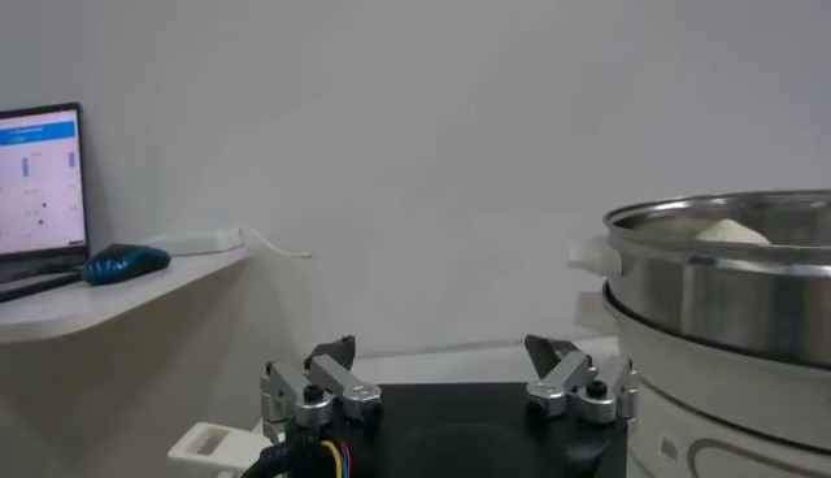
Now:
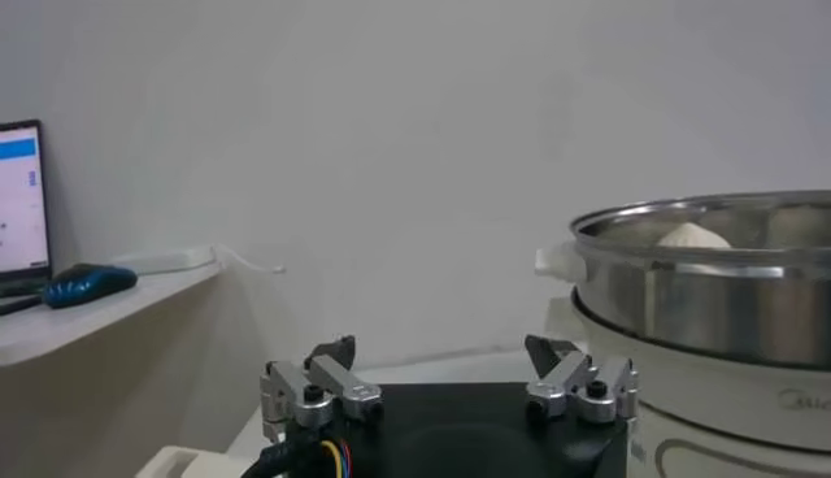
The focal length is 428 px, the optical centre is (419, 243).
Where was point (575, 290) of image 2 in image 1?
[607, 284]
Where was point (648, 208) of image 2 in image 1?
[686, 203]
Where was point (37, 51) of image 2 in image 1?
[78, 36]
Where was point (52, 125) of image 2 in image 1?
[91, 108]
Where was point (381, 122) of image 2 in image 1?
[410, 110]
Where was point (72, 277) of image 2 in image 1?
[109, 256]
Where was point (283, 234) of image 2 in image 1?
[310, 220]
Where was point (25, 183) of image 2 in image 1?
[64, 164]
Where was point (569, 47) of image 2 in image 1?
[605, 35]
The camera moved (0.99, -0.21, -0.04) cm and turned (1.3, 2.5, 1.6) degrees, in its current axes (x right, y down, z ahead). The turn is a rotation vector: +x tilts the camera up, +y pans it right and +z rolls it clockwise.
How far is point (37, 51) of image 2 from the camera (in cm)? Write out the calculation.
Match in image 1: (78, 36)
Lens distortion: small
Corrected for the turn = (78, 36) rotated by (-1.3, -2.5, -1.6) degrees = (44, 51)
Shift in x = 44 - 37 = 7 px, too small to triangulate
Depth by eye ≈ 62.9 cm
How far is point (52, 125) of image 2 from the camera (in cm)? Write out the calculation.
Match in image 1: (91, 108)
Lens distortion: small
Corrected for the turn = (91, 108) rotated by (-1.3, -2.5, -1.6) degrees = (59, 124)
Shift in x = 59 - 52 = 7 px, too small to triangulate
Depth by eye ≈ 64.3 cm
